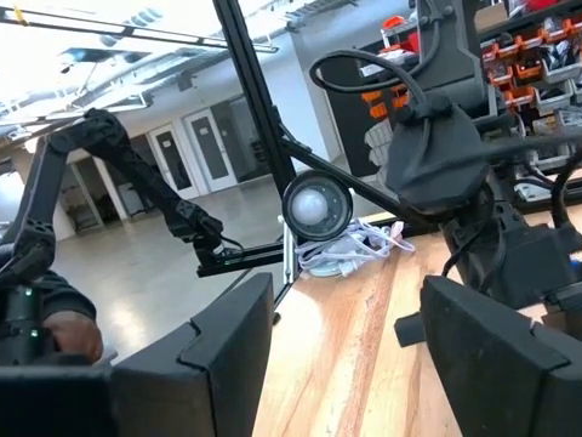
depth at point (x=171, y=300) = 344.9 centimetres
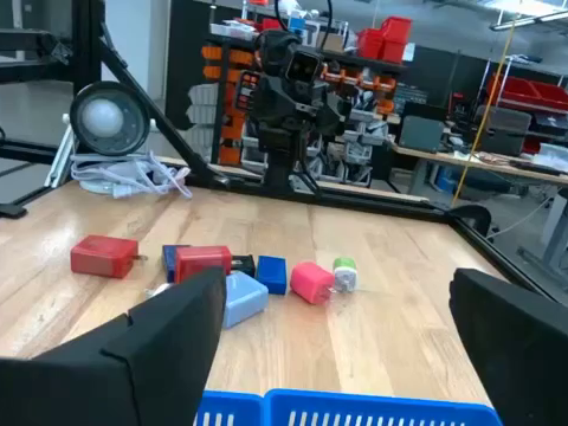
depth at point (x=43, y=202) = 57.1 centimetres
